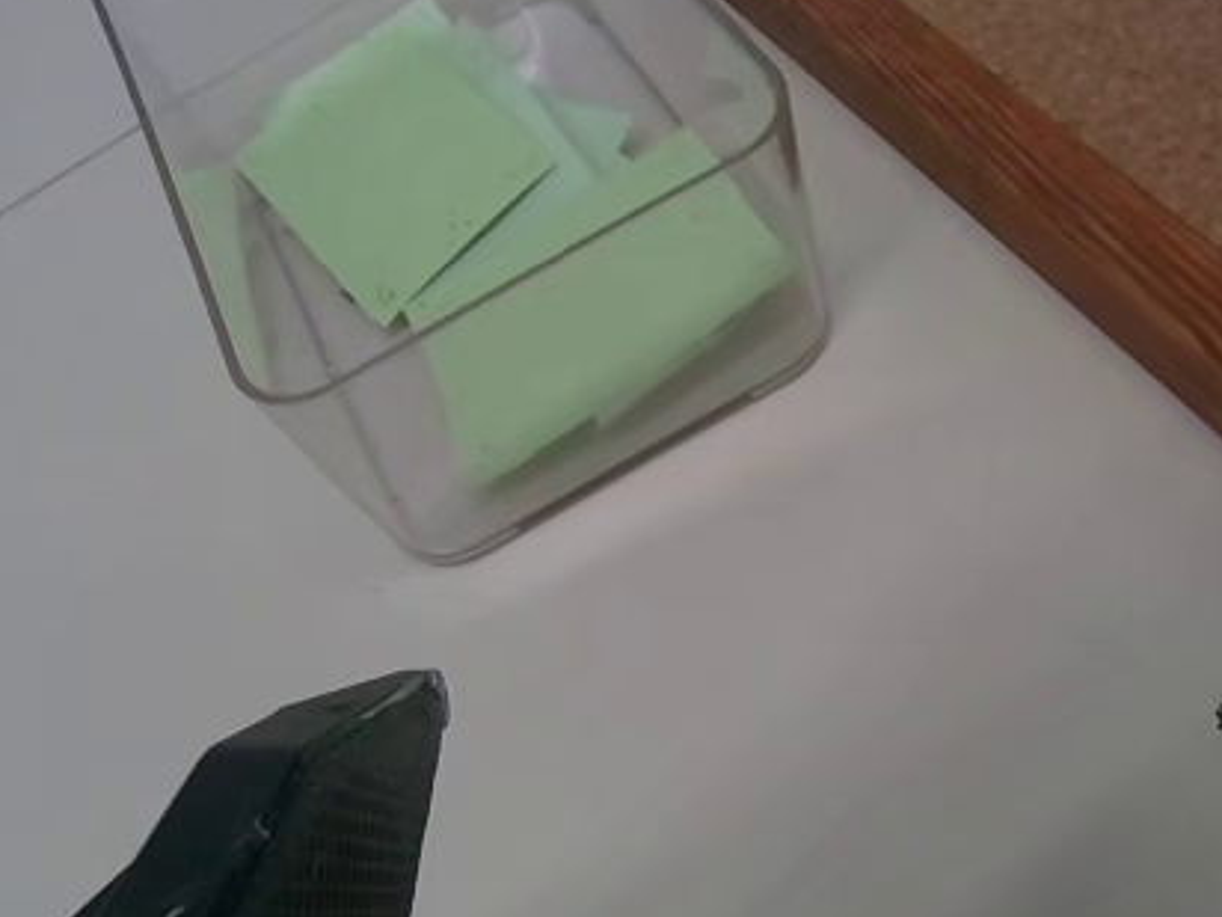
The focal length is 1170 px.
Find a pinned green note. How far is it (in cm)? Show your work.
Location: (387, 158)
Edge pixels: (299, 238), (475, 87)
Apparent size = √((475 - 299)² + (238 - 87)²) = 232 px
Actual size ≈ 5.2 cm
Distance = focal length · actual size / apparent size = 1170 · 5.2 / 232 = 26.2 cm
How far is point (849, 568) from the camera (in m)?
0.20
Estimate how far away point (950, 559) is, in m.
0.20
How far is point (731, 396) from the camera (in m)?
0.22
